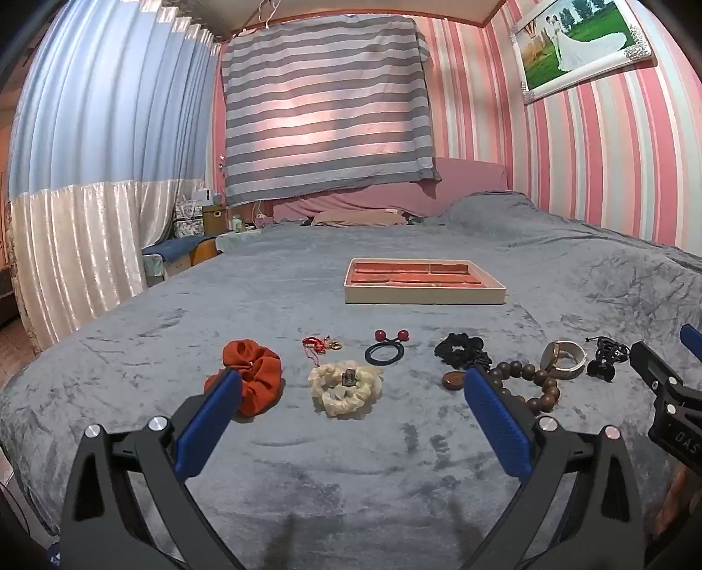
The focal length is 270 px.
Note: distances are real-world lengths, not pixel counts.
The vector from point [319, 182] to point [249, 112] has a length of 0.91 meters.
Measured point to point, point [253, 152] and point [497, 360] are 2.27 meters apart.
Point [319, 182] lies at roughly 2.01 meters from the camera.
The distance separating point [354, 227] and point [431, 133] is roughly 1.01 meters.
